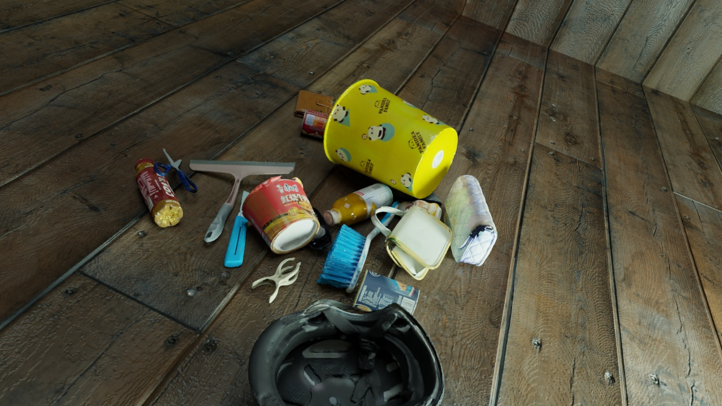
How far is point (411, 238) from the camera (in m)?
1.098
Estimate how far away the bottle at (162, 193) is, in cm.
105.5
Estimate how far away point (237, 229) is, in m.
1.062
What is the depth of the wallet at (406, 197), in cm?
130.3
